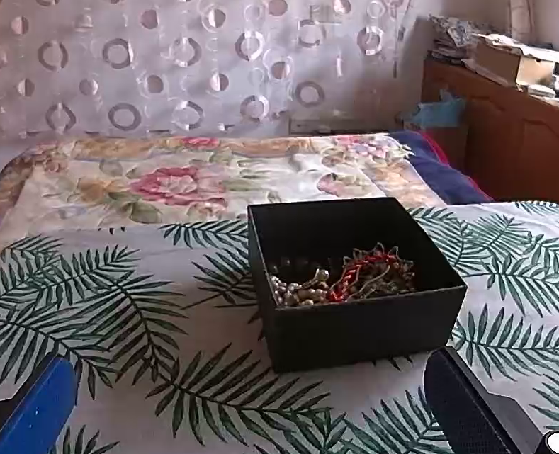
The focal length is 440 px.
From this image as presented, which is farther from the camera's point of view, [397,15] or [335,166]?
[397,15]

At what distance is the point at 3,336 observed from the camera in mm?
275

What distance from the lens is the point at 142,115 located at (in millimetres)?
2031

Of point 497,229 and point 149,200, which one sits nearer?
point 497,229

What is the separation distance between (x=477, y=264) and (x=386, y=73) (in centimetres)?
199.3

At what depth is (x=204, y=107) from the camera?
6.846ft

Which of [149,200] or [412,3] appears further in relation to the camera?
[412,3]

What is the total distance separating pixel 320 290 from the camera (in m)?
0.32

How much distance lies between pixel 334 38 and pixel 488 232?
6.090 ft

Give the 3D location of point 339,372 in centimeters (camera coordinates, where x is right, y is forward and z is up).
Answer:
(4.0, 27.1, -9.4)

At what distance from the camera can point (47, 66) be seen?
179.4 cm

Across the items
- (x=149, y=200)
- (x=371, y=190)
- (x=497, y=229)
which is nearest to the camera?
(x=497, y=229)

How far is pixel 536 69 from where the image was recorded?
1.54m

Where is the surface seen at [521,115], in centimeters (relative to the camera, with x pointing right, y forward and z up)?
(99.2, 154.6, 45.5)

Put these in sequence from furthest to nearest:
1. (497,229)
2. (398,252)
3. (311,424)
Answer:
(497,229) → (398,252) → (311,424)

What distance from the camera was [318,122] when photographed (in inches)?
87.68

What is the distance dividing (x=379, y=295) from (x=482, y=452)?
8.73 inches

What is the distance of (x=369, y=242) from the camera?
1.200ft

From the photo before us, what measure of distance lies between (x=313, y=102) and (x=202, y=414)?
2.09m

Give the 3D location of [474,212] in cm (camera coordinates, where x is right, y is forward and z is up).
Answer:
(22.7, 47.2, 1.7)

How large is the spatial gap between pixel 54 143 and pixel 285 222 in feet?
4.08

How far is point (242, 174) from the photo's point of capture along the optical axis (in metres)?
1.26

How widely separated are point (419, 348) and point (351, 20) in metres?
2.06
